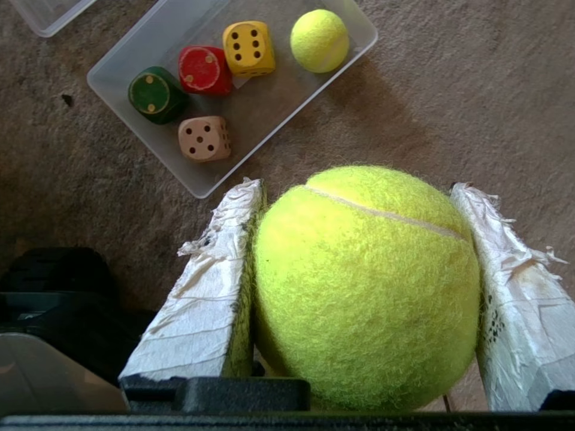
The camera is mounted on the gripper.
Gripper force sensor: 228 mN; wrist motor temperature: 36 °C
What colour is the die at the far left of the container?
Green

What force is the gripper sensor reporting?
The gripper force sensor reports 228 mN.

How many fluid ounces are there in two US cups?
16 fluid ounces

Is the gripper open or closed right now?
Closed around a ball

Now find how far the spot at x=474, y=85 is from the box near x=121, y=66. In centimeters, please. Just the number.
41.4

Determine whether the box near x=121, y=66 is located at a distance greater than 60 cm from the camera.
no

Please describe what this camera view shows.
Two jaws wrapped in worn tape are holding a tennis ball close to the camera. Beyond them, a clear plastic container on a brown surface holds four dice and a smaller-looking ball. Part of another plastic container shows in the top left corner.

